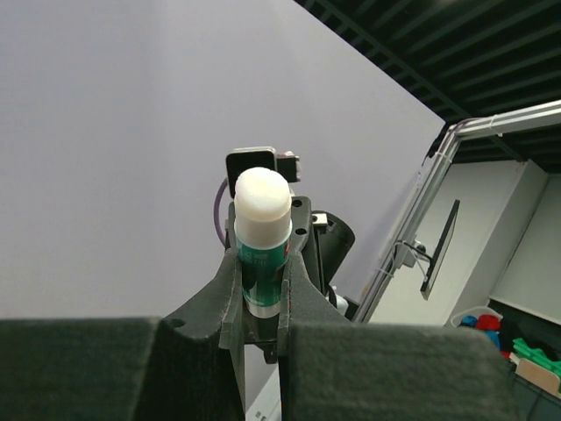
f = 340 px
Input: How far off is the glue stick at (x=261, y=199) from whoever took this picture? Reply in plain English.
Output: Somewhere near 104 millimetres.
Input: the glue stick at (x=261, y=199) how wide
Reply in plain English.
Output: Something like 18 millimetres.
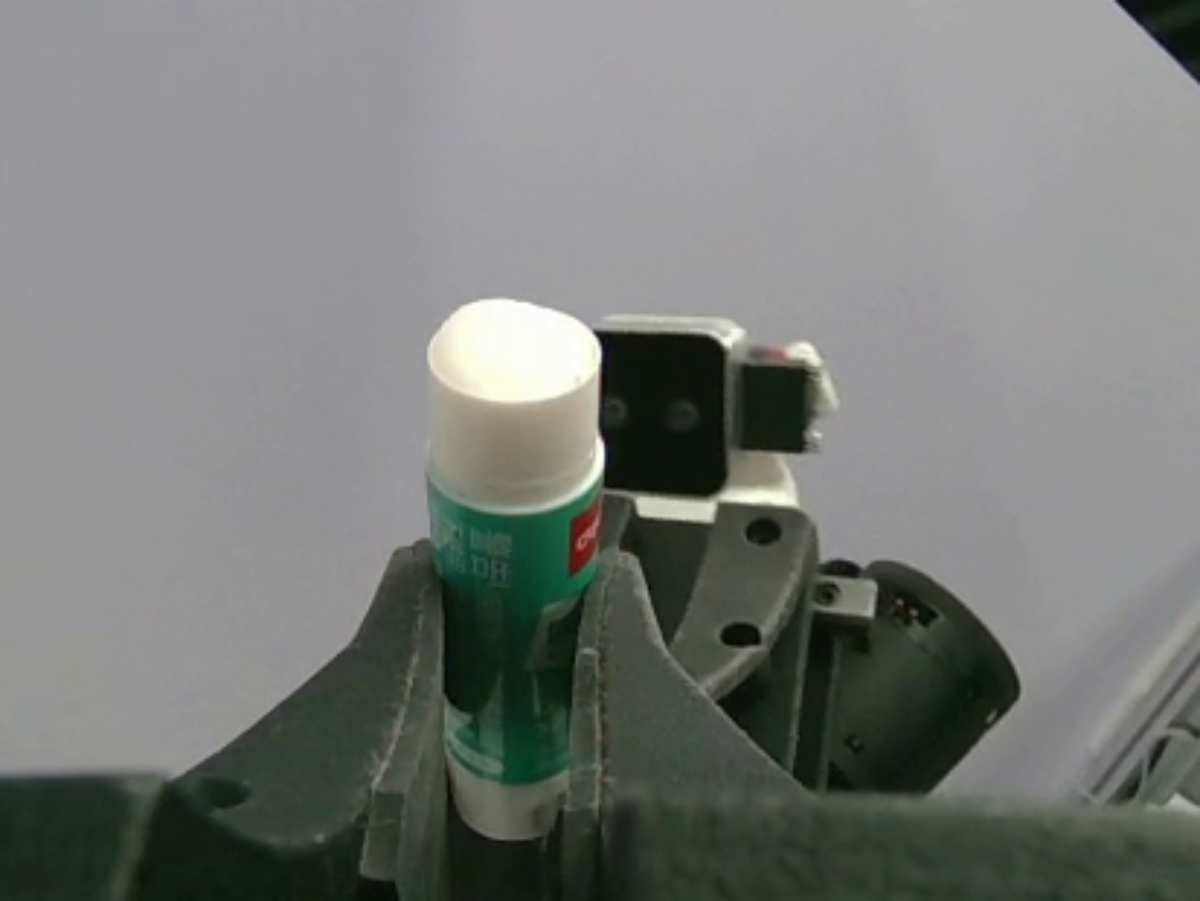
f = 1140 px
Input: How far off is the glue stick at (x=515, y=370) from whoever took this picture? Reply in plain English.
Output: Somewhere near 116 millimetres.
